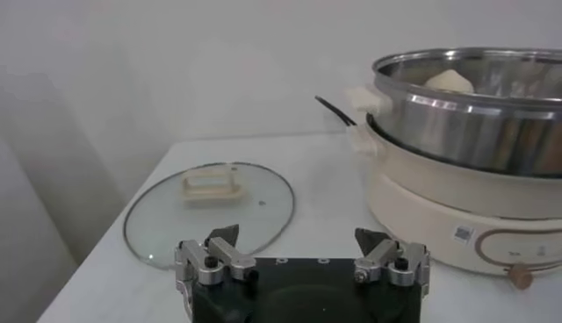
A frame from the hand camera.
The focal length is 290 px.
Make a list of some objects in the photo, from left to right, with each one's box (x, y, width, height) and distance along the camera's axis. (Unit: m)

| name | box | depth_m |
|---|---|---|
| glass pot lid | [123, 162, 172, 107] | 0.495 |
| cream electric cooker | [348, 48, 214, 240] | 0.289 |
| stainless steel steamer pot | [369, 48, 193, 130] | 0.255 |

